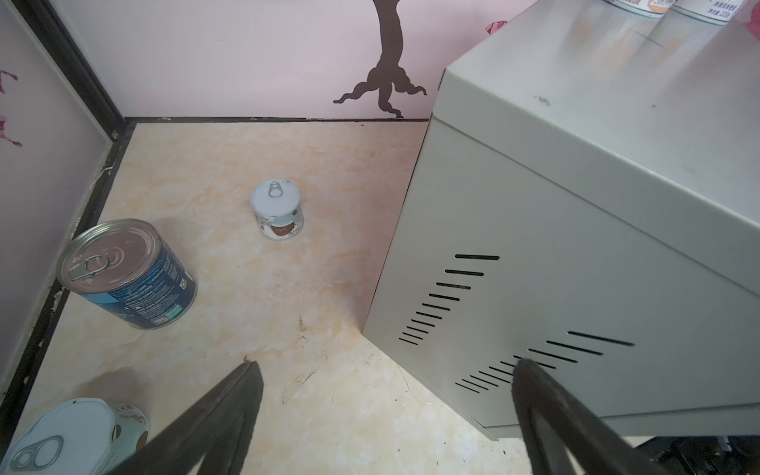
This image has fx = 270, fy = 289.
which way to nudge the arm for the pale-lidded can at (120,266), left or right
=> Left
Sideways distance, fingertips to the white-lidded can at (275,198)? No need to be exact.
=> Left 7 inches
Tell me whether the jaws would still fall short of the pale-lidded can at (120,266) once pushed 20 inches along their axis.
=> No
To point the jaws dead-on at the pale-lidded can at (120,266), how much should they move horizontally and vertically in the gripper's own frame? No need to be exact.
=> Left 11 inches, down 3 inches
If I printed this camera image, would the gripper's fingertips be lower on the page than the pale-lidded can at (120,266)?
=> Yes
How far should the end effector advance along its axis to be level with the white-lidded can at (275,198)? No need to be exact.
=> 13 inches
